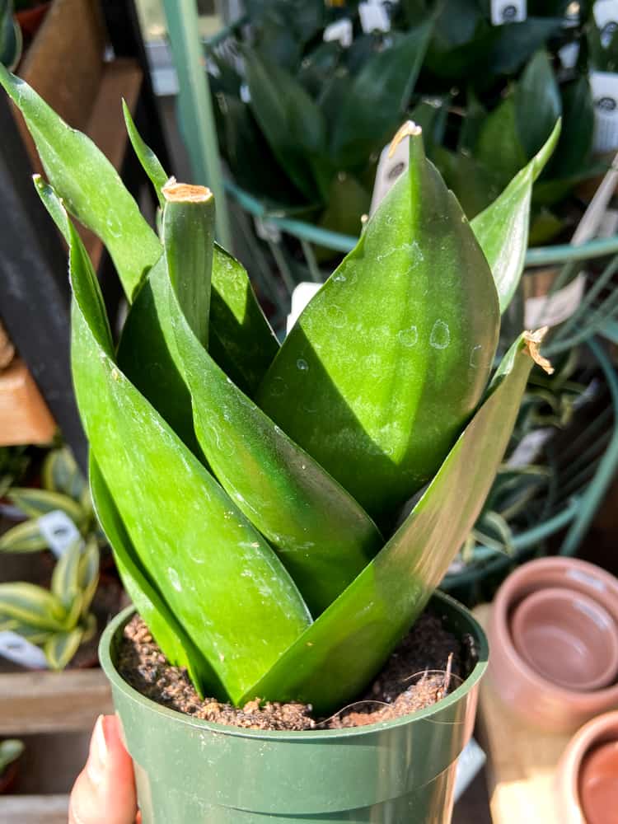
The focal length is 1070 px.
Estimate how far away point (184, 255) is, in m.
0.26
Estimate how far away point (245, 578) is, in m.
0.29
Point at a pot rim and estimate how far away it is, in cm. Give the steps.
Position in the image: (293, 735)
Opposite edges: (112, 685), (481, 676)
Apparent span = sqrt((481 - 112)^2 + (685 - 676)^2) = 369 px
True span: about 11.1 cm
Depth = focal length * true span / apparent span = 1070 * 11.1 / 369 = 32.2 cm
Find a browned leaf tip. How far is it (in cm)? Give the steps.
Position in the image: (184, 192)
Opposite edges: (161, 189), (212, 196)
Apparent span = sqrt((212 - 161)^2 + (196 - 189)^2) = 51 px
True span: about 1.2 cm
Depth = focal length * true span / apparent span = 1070 * 1.2 / 51 = 25.2 cm
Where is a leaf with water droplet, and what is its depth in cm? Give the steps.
Position in the image: (395, 334)
Opposite edges: (348, 489), (418, 129)
Apparent span = sqrt((418 - 348)^2 + (489 - 129)^2) = 367 px
True span: about 9.5 cm
Depth = focal length * true span / apparent span = 1070 * 9.5 / 367 = 27.7 cm
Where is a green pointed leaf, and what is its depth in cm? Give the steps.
Position in the image: (194, 512)
Opposite edges: (69, 226), (267, 667)
Apparent span = sqrt((267 - 69)^2 + (667 - 226)^2) = 483 px
True span: about 13.5 cm
Depth = focal length * true span / apparent span = 1070 * 13.5 / 483 = 29.9 cm
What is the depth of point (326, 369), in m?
0.29
